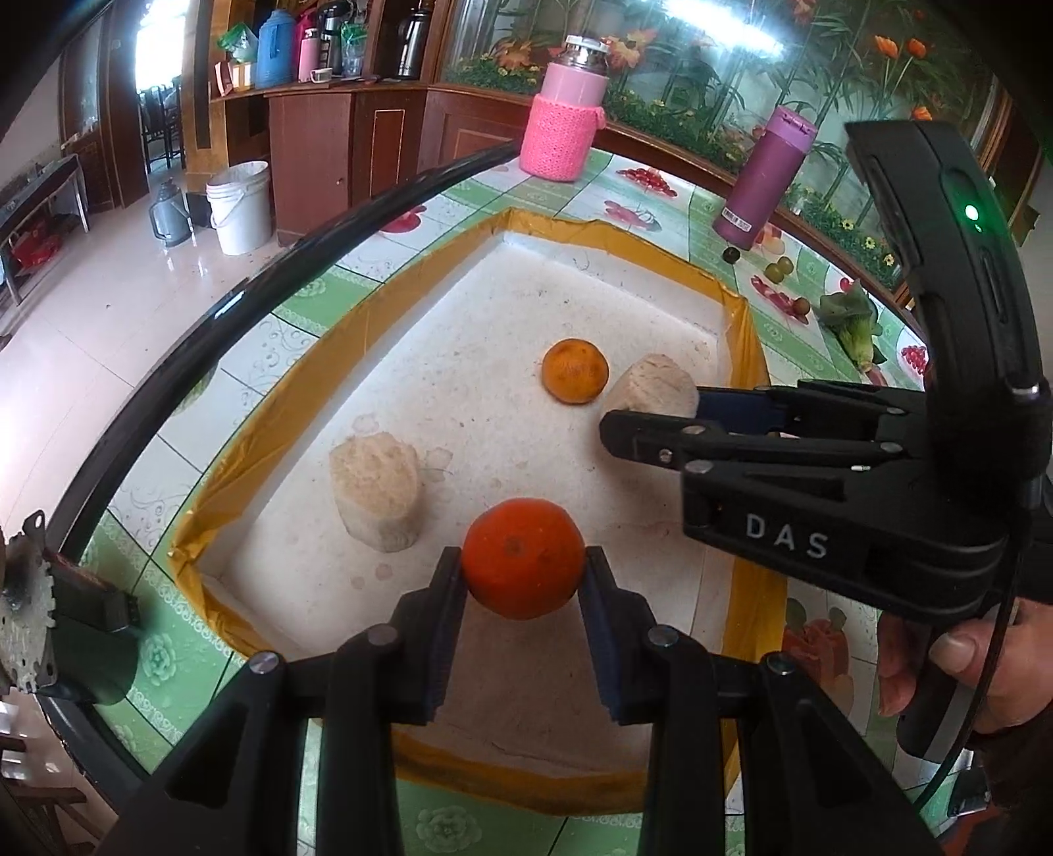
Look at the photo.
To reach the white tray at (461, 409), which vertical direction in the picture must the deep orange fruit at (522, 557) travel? Up
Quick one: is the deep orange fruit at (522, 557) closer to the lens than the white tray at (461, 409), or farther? Closer
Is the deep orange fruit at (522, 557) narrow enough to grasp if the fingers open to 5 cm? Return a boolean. True
